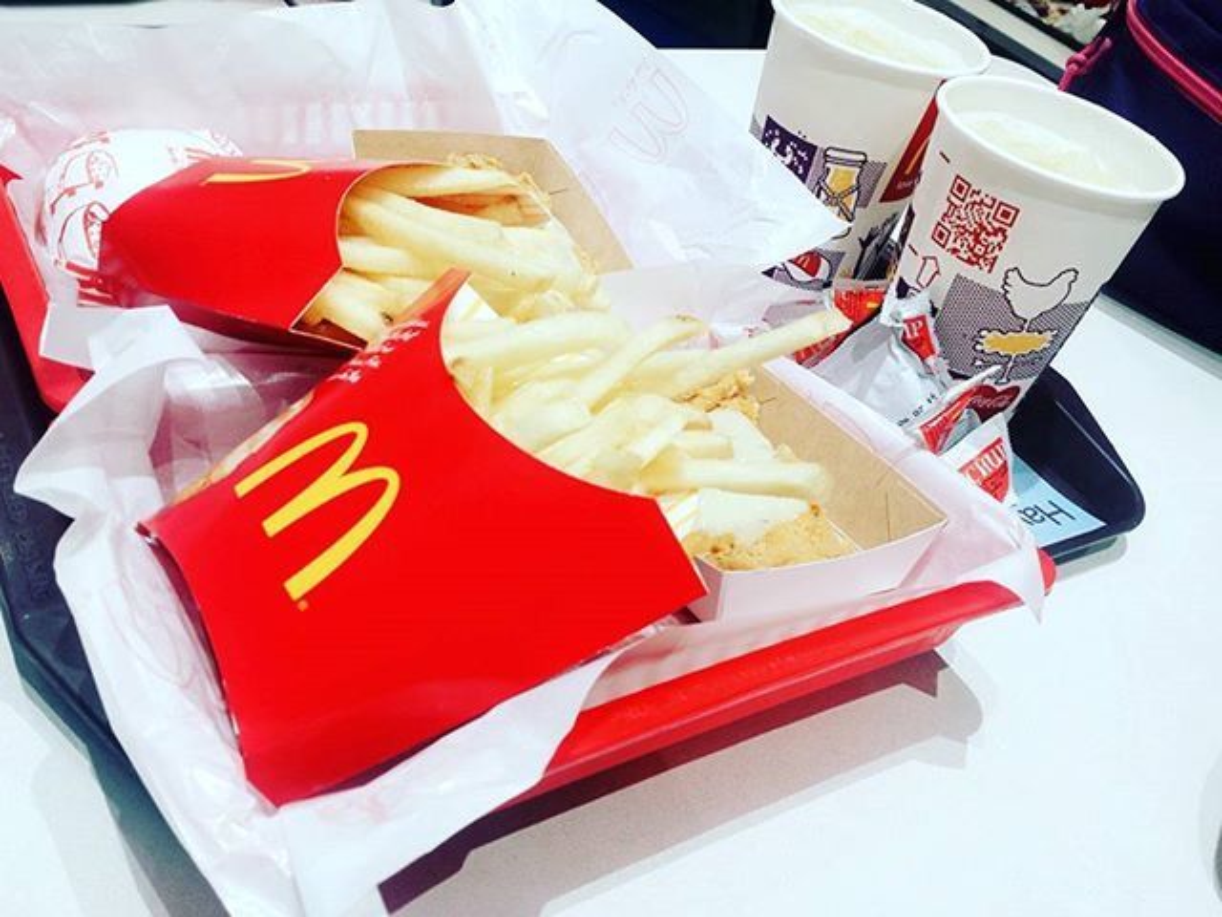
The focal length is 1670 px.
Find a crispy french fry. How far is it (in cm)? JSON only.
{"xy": [447, 247], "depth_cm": 49.5}
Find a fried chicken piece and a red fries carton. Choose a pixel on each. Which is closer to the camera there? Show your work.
Fried chicken piece: pixel (774, 545), depth ≈ 48.4 cm
Red fries carton: pixel (403, 570), depth ≈ 42.9 cm
Depths: 42.9 < 48.4
Closer: red fries carton
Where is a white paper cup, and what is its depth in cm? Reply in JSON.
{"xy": [1024, 226], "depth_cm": 54.0}
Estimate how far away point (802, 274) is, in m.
0.63
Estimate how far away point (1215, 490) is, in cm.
64.6
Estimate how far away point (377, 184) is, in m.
0.52
